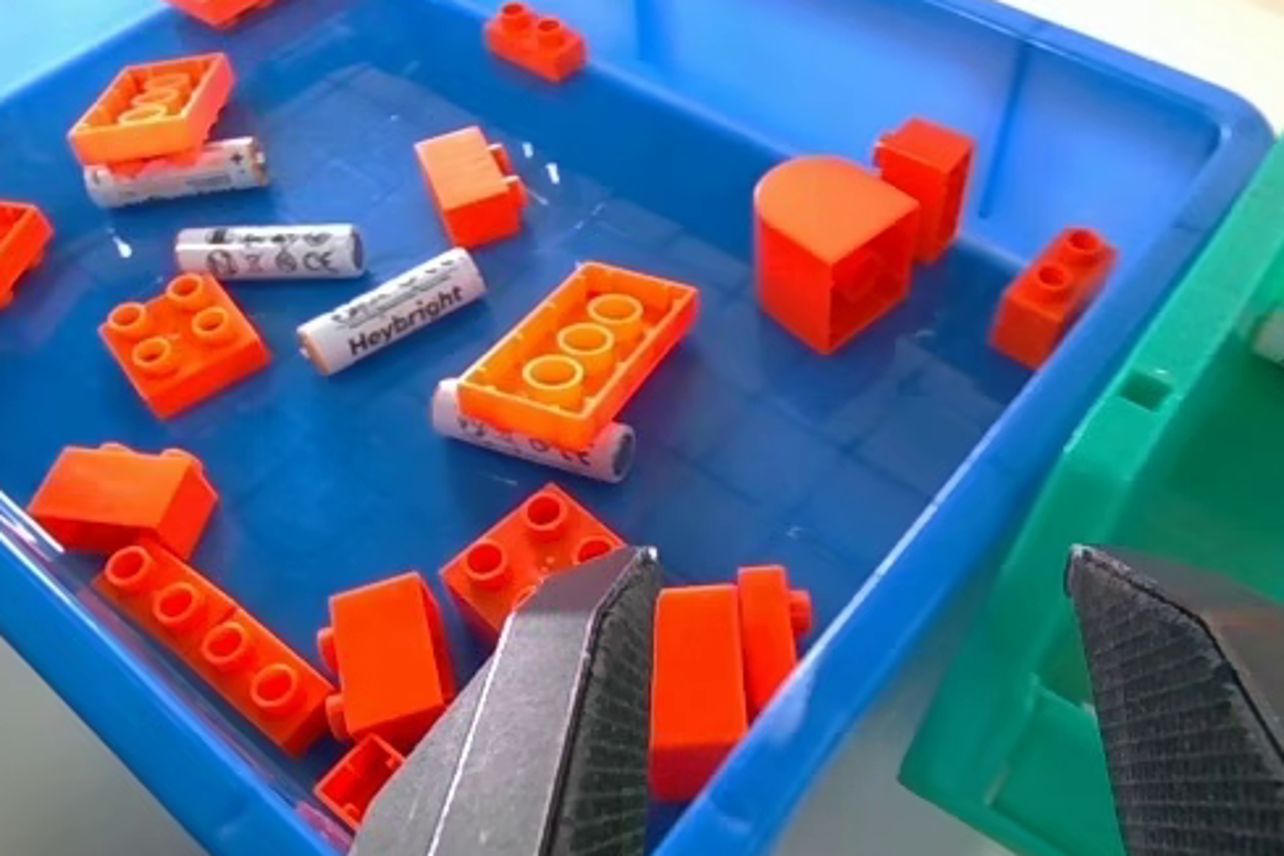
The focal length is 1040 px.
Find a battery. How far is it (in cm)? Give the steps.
Position in the image: (389, 308)
Edges: (305, 357), (478, 268)
Span in the image = √((478 − 305)² + (357 − 268)²) = 195 px
Physical span ≈ 4.9 cm
Depth = focal length × physical span / span in the image = 1040 × 4.9 / 195 = 26.1 cm
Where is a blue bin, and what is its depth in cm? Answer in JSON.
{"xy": [991, 51], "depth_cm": 24.0}
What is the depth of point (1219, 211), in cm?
20.7
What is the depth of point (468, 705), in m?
0.072
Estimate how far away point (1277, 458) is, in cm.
24.1
